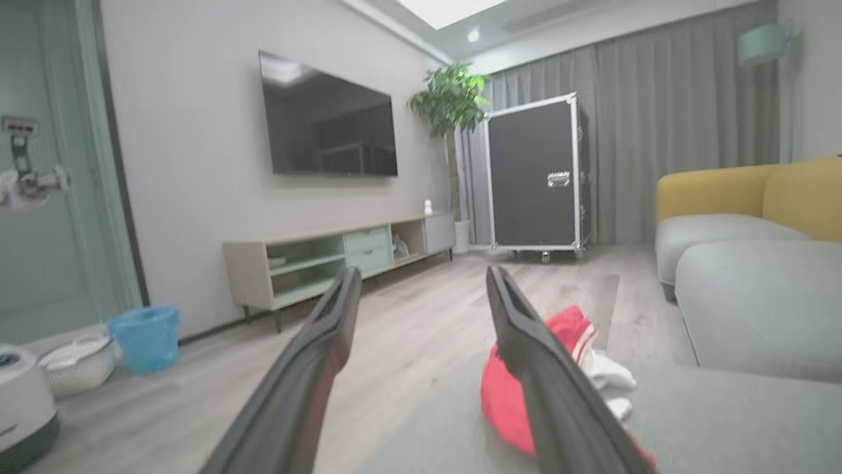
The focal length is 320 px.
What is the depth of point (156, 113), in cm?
154.3
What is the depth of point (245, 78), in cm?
190.1
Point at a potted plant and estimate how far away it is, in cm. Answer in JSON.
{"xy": [445, 104], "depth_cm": 320.3}
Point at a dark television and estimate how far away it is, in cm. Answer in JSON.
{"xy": [329, 116], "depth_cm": 227.4}
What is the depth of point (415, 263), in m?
3.337
